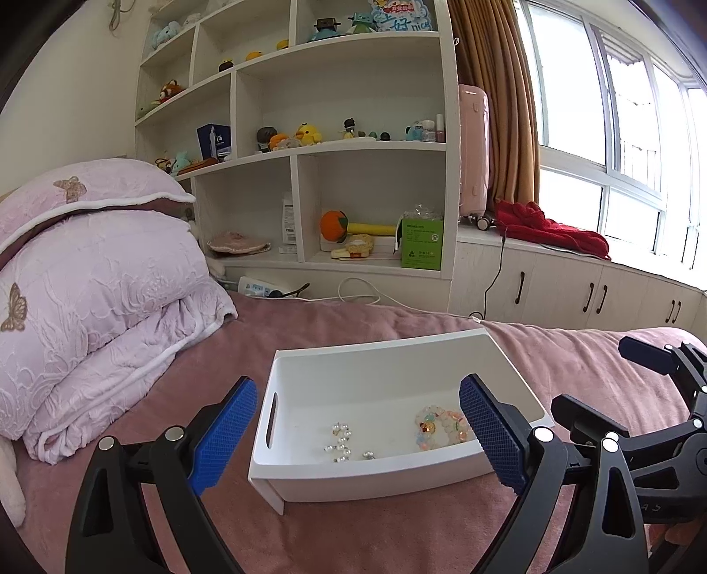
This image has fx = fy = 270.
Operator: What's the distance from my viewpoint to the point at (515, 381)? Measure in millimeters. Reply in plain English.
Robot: I'd say 271 millimetres.
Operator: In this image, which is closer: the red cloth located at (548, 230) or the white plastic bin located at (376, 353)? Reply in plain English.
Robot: It looks like the white plastic bin is nearer.
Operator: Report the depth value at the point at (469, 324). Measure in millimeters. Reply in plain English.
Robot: Roughly 525 millimetres.
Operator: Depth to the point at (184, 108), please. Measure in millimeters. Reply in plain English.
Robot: It's 643 millimetres away.
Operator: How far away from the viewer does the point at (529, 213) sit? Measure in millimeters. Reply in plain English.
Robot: About 903 millimetres from the camera.
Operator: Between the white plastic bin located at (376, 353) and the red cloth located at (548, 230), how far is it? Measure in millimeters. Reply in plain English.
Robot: The distance is about 964 millimetres.
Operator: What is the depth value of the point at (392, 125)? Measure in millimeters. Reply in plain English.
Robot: 599 millimetres from the camera.
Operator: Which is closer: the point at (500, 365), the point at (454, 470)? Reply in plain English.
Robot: I'd say the point at (454, 470).
